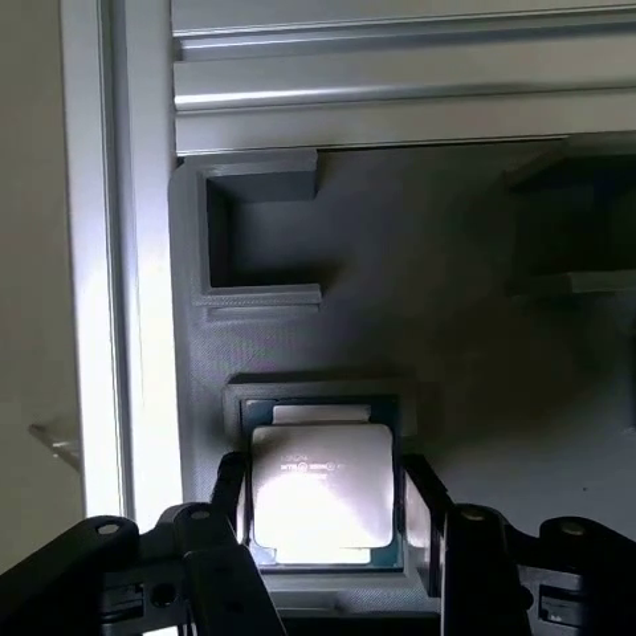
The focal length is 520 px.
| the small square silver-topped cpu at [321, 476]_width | 4.1 cm. |
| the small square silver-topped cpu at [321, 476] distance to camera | 15.3 cm. |
